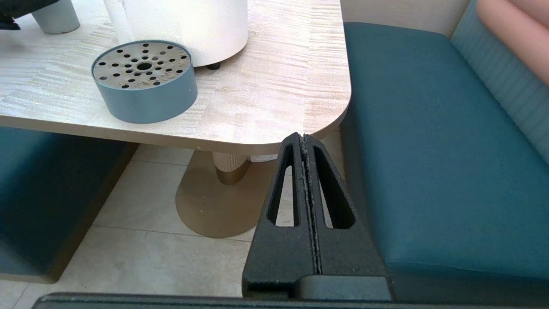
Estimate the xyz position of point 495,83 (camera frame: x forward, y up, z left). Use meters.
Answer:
(0.999, 0.271, -0.802)

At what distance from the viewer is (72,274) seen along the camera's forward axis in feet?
2.850

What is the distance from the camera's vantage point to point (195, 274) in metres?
0.888

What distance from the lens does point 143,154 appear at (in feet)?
3.988

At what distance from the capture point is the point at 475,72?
1.079 meters

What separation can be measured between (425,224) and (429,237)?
3.0 cm

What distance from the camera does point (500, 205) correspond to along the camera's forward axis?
65.1 centimetres

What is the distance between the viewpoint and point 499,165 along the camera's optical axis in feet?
2.421

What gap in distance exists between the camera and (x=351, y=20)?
137.0 centimetres

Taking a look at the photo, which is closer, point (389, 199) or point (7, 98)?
point (7, 98)

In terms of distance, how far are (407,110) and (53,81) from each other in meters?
0.887

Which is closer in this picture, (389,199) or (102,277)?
(389,199)

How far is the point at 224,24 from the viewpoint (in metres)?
0.383

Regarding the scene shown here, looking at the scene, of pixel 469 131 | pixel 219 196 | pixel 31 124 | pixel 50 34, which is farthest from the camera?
pixel 219 196

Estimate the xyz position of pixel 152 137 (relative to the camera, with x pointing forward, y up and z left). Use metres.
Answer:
(0.333, 0.024, 0.150)

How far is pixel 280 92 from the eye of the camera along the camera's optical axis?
0.398 meters

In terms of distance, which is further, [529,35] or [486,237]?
[529,35]

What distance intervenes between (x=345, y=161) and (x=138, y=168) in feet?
2.795

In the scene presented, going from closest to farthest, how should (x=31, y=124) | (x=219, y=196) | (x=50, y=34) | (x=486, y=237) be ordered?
1. (x=31, y=124)
2. (x=50, y=34)
3. (x=486, y=237)
4. (x=219, y=196)

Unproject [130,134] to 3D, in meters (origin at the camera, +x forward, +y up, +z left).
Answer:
(0.332, 0.027, 0.177)

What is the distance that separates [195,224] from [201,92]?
2.369ft

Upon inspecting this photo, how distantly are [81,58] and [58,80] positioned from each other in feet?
0.208

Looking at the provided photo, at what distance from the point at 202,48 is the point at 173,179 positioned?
843mm
